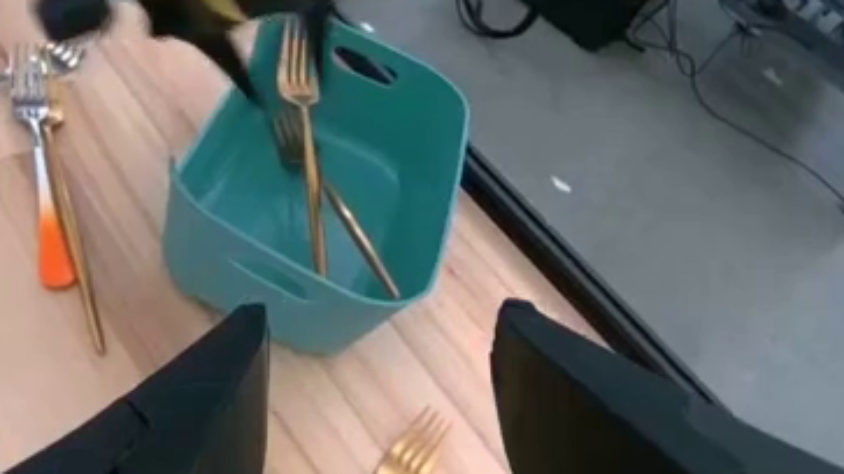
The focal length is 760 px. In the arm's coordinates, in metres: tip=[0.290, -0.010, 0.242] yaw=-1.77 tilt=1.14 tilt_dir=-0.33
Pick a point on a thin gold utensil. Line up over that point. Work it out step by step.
Thin gold utensil: at (284, 124)
Where the gripper would land: below the image
Gap right in the image ≈ 0.033 m
Gap up in the image ≈ 0.313 m
Image right, in the arm's axes = (cos(yaw), sin(yaw)) = (cos(-1.77), sin(-1.77)) = (-0.198, -0.980)
Image up, in the arm's axes = (-sin(yaw), cos(yaw)) = (0.980, -0.198)
Move = gap right × image right + gap up × image up = 0.033 × (-0.198, -0.980) + 0.313 × (0.980, -0.198) = (0.300, -0.094) m
New position = tip + move = (0.290, -0.010) + (0.300, -0.094) = (0.590, -0.104) m
Distance to move = √(0.300² + (-0.094)²) = 0.314 m
Lined up before moving (within 0.02 m)? 0.314 ≥ 0.02, so no
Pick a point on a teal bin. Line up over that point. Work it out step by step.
Teal bin: at (394, 108)
Where the gripper would land: below the image
Gap right in the image ≈ 0.104 m
Gap up in the image ≈ 0.336 m
Image right, in the arm's axes = (cos(yaw), sin(yaw)) = (cos(-1.77), sin(-1.77)) = (-0.198, -0.980)
Image up, in the arm's axes = (-sin(yaw), cos(yaw)) = (0.980, -0.198)
Move = gap right × image right + gap up × image up = 0.104 × (-0.198, -0.980) + 0.336 × (0.980, -0.198) = (0.309, -0.168) m
New position = tip + move = (0.290, -0.010) + (0.309, -0.168) = (0.599, -0.178) m
Distance to move = √(0.309² + (-0.168)²) = 0.352 m
Lined up before moving (within 0.02 m)? 0.352 ≥ 0.02, so no
